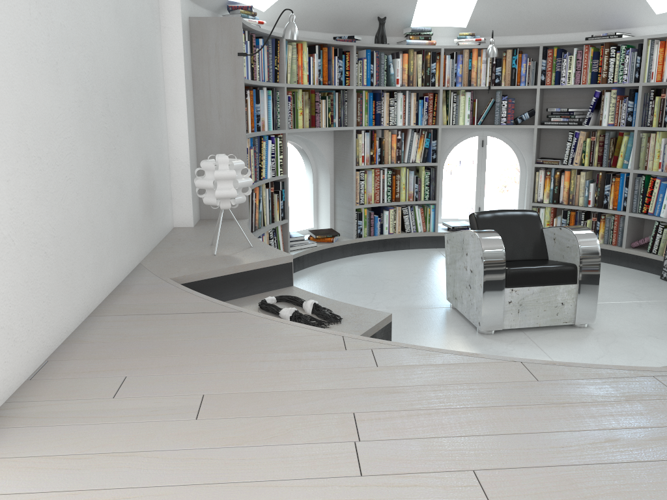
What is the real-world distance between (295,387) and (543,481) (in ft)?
2.28

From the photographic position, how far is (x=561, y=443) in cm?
135

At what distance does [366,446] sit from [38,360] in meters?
1.07

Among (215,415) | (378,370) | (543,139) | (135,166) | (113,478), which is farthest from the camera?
(543,139)

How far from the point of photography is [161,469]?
126cm

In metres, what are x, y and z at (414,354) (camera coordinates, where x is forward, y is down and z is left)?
(1.84, 0.39, -0.26)

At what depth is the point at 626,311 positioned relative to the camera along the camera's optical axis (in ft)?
13.8

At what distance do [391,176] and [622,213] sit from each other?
2.18 m

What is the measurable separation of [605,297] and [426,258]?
1721 mm

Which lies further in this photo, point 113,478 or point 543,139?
point 543,139

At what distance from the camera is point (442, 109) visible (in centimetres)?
586

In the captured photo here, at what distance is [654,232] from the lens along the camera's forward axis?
5.10m

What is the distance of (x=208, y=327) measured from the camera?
2.08m

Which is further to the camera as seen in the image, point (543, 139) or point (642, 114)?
point (543, 139)

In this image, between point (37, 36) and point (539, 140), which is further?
point (539, 140)

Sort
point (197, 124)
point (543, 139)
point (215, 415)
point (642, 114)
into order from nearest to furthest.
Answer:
point (215, 415)
point (197, 124)
point (642, 114)
point (543, 139)

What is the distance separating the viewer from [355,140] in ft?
18.3

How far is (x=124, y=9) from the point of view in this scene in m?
2.76

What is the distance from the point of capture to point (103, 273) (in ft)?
7.81

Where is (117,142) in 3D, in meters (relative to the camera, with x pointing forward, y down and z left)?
(2.62, -0.41, 0.98)

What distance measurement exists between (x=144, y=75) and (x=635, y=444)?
282 cm

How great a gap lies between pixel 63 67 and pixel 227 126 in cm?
198

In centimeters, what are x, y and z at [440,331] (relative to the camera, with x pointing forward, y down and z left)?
(386, 66, -72)
